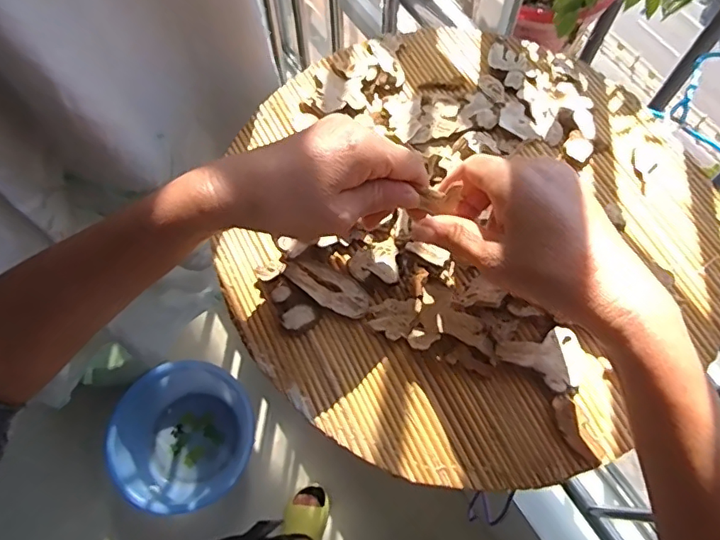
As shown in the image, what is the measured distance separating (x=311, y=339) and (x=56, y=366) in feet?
0.539

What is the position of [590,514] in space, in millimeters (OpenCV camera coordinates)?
(379, 402, 874)

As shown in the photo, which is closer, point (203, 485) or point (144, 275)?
point (144, 275)

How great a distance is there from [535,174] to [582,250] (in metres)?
0.046

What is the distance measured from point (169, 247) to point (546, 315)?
0.793ft

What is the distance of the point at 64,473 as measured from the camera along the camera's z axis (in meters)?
1.467

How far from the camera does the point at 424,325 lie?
1.147 ft

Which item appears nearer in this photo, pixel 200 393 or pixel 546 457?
pixel 546 457

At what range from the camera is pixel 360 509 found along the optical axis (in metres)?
1.458

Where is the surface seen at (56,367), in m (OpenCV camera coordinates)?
(-0.196, 0.063, 0.344)

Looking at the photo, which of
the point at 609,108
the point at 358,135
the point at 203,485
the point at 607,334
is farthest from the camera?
the point at 203,485

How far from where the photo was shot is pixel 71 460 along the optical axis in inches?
58.47

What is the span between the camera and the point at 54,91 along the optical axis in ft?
1.073

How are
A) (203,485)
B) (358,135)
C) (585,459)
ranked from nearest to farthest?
(358,135) → (585,459) → (203,485)

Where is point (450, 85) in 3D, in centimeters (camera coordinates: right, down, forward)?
(7.7, -15.7, 45.2)

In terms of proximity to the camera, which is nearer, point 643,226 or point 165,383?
point 643,226

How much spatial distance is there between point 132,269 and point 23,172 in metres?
0.192

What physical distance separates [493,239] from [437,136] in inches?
6.00

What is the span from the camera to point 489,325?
1.132ft

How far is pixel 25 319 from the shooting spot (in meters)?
0.296

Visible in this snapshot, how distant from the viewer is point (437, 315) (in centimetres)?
34.9

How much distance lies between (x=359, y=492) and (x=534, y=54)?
1298 mm

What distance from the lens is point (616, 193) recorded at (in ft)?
1.340
